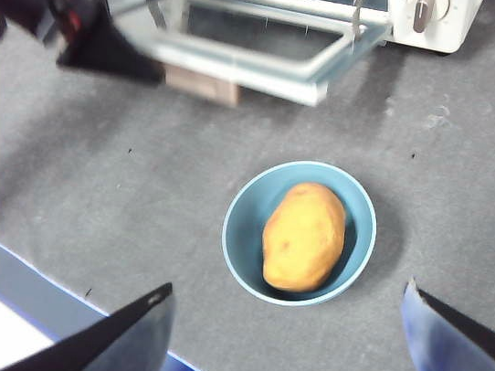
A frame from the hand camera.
Is the potato at (303, 236) less than 34 cm from the gripper's fingertips? (Y/N)

Y

